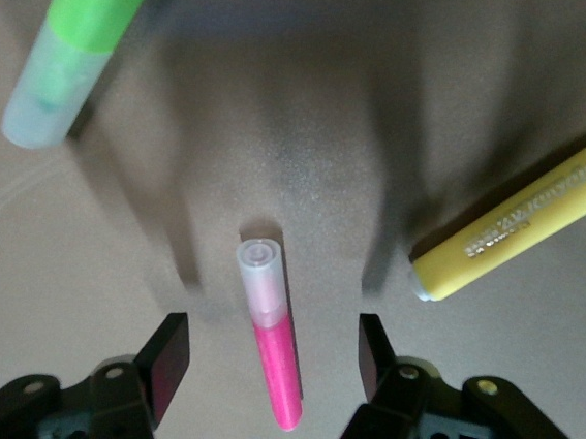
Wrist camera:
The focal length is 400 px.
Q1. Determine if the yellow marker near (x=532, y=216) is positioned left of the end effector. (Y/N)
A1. N

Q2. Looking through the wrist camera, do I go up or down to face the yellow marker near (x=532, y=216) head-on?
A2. up

